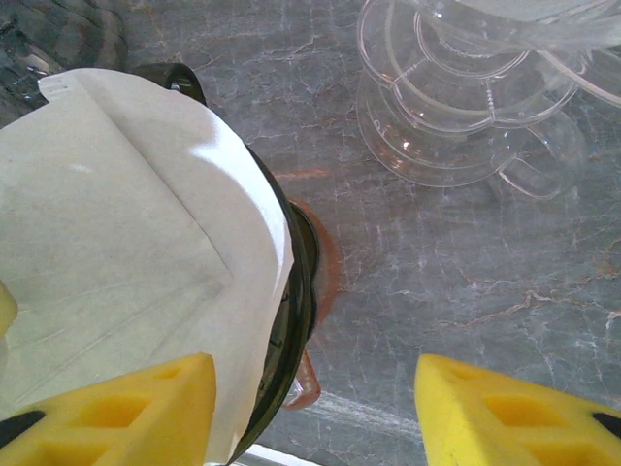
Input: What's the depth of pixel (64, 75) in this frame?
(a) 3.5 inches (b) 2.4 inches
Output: a
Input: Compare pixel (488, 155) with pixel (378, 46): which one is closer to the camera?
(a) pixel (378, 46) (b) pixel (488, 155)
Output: a
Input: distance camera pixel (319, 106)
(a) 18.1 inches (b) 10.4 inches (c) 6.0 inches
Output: b
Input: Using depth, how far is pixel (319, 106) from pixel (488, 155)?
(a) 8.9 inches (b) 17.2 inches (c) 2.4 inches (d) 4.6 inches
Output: d
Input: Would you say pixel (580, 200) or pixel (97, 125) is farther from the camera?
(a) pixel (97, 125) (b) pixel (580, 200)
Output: b
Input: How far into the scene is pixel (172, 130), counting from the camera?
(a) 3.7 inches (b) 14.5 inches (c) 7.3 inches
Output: a
